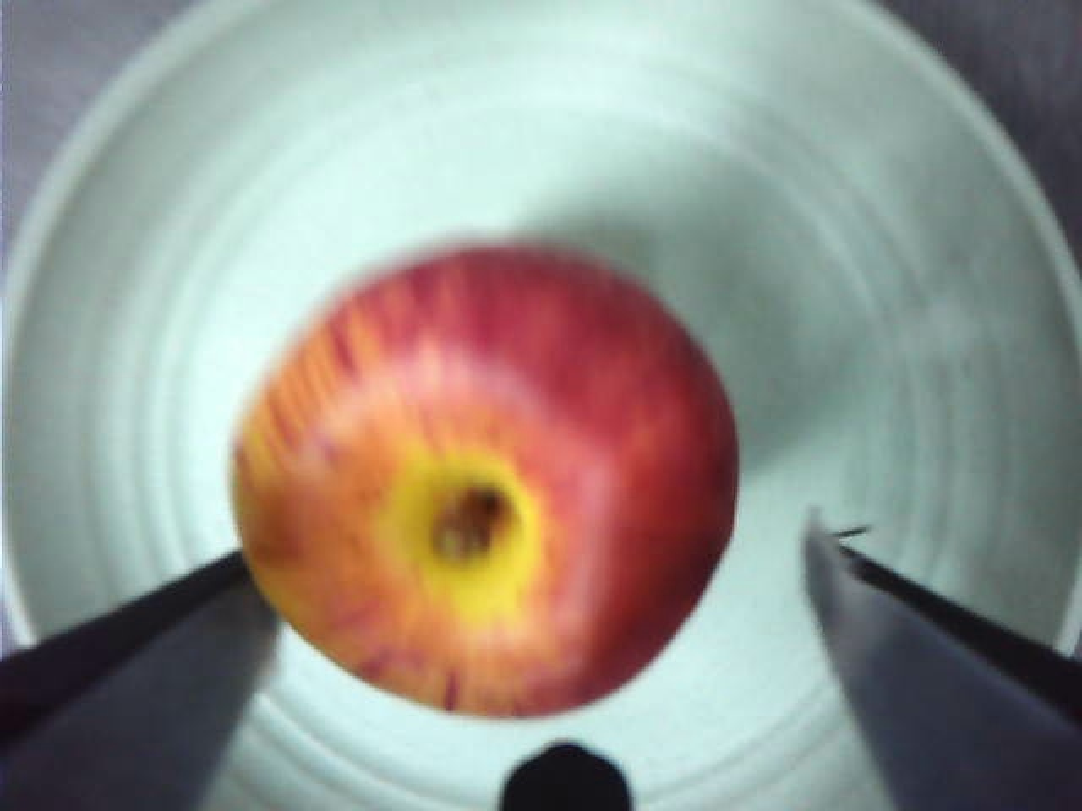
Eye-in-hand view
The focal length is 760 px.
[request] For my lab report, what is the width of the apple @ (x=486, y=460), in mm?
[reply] 61
